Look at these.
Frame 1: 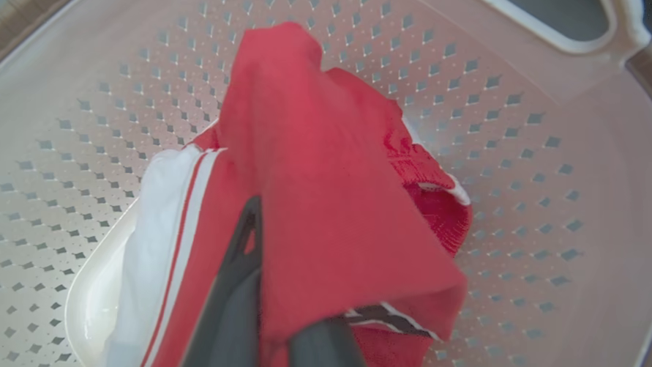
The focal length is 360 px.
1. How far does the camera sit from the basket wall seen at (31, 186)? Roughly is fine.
156 mm
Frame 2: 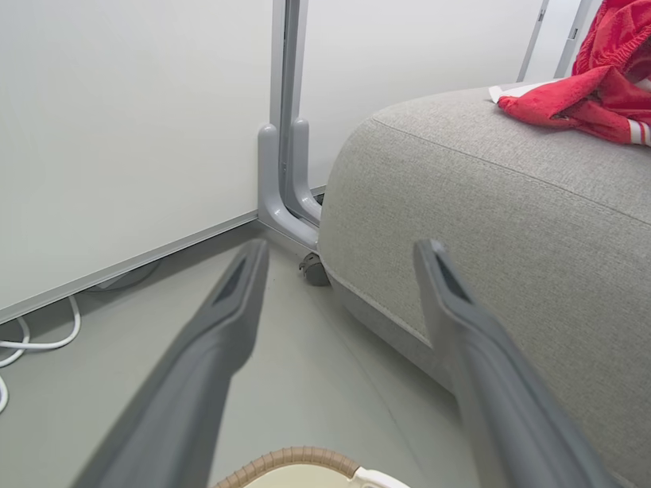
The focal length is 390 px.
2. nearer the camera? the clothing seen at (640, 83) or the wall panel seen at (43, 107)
the clothing
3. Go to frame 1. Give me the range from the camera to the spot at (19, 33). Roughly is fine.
115 mm
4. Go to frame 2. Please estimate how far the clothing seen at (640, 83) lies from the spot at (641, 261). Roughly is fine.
183 mm
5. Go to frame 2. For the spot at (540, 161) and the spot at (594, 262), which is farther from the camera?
the spot at (540, 161)
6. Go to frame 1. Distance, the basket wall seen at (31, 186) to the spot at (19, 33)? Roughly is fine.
77 mm
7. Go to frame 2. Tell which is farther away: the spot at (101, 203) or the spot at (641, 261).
the spot at (101, 203)
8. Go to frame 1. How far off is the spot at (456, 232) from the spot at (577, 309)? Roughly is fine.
76 mm
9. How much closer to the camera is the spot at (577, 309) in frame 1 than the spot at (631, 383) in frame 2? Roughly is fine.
154 mm
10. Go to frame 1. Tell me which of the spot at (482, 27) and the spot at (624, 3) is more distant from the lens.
the spot at (482, 27)
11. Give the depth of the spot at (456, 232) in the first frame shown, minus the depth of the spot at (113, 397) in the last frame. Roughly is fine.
-294 mm
